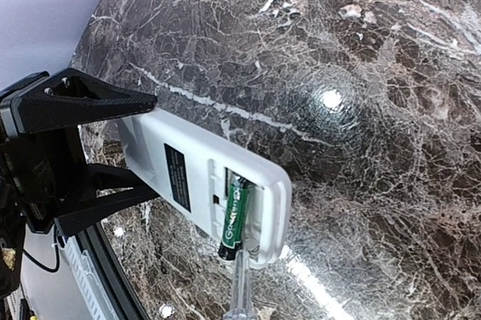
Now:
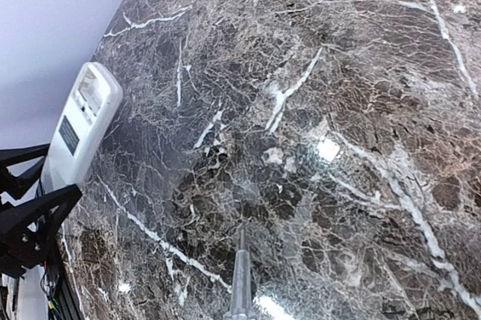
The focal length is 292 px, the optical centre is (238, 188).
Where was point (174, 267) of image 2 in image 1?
[232, 127]
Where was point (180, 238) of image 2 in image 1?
[242, 95]
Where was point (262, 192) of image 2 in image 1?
[341, 40]
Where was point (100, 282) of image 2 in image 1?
hidden
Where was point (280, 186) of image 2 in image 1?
[360, 34]
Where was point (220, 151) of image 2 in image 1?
[292, 11]
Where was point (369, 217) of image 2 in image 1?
[449, 59]
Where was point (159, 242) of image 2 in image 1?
[213, 106]
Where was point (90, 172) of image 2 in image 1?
[120, 62]
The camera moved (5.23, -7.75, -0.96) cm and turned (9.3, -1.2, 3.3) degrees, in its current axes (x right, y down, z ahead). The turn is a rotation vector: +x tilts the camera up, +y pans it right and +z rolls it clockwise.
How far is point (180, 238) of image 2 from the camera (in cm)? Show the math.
In image 1: (242, 95)
Lens distortion: small
Corrected for the turn = (242, 95) rotated by (-9.3, 1.2, -3.3) degrees = (244, 145)
Parallax in y = 145 − 238 = -93 px
Pixels from centre = 145 − 188 = -43 px
Depth = (focal length × move down − pixels from centre × move ahead) / parallax = (292 × (-7.75) − (-43) × (-0.96)) / (-93) = (-2263 − 41.28) / (-93) = -2304.28 / (-93) = 24.8 cm
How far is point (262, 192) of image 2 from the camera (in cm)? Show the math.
In image 1: (341, 40)
Lens distortion: too large to triangulate
Estimated depth ≈ 19.4 cm
